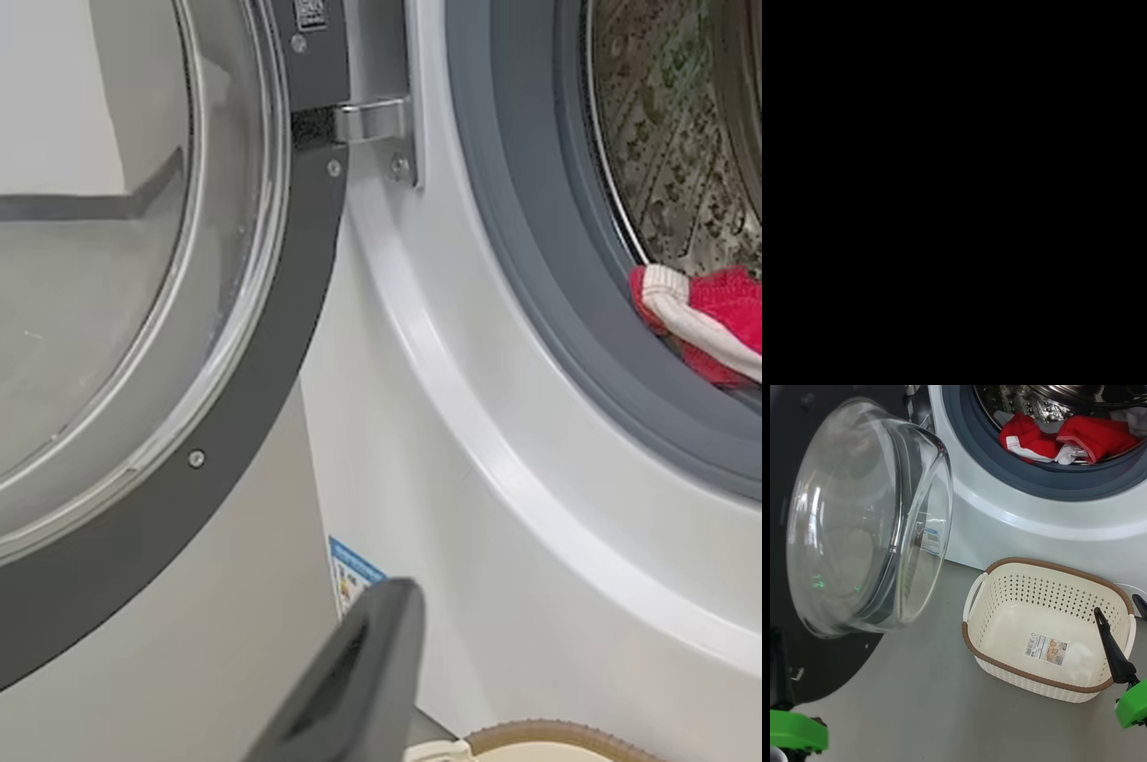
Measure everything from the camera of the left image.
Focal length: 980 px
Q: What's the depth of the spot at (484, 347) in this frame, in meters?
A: 0.515 m, roughly.
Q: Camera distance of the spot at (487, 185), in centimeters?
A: I'd estimate 47.4 cm.
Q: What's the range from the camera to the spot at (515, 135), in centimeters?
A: About 46.9 cm.
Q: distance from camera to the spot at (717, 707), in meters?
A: It's about 0.432 m away.
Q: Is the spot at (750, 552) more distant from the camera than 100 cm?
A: no
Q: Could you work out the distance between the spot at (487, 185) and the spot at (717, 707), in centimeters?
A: I get 27.3 cm.
